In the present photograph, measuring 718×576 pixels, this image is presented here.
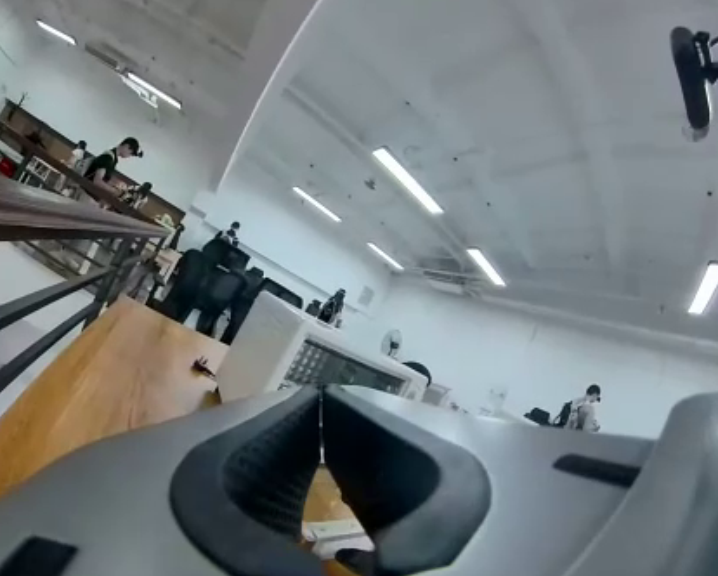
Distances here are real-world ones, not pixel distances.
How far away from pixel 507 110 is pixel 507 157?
2.203ft

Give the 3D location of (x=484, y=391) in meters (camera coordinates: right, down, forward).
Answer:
(2.341, 1.920, 4.613)

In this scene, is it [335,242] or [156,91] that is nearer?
[156,91]

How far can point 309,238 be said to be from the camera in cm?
567.8

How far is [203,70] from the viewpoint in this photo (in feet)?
9.12

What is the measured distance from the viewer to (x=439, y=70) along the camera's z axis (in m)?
2.09

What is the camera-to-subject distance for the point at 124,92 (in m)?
2.88

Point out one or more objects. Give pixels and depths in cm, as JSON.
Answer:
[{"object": "wooden table", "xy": [94, 394], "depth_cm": 27.0}]

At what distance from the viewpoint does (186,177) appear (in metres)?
4.15

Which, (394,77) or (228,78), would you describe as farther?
(228,78)

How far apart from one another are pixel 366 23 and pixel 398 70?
1.947 ft

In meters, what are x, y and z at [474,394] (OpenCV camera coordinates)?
(2.173, 2.004, 4.687)

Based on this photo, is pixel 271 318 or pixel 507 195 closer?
pixel 271 318

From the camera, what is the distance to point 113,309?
1.807 ft

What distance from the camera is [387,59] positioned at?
84.97 inches

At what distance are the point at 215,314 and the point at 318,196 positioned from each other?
4.47 m

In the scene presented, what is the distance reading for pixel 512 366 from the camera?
4515 millimetres

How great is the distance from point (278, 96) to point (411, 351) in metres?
5.32
